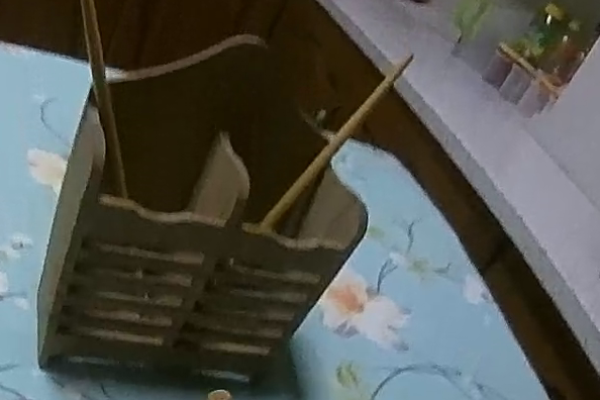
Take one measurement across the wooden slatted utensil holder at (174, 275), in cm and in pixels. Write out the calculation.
Physical span: about 18.4 cm
Edge pixels: (195, 371), (215, 46)
Span in the image = sqrt((215 - 195)^2 + (371 - 46)^2) = 326 px
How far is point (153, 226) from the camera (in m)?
0.287
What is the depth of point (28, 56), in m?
0.582
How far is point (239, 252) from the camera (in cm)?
31.0
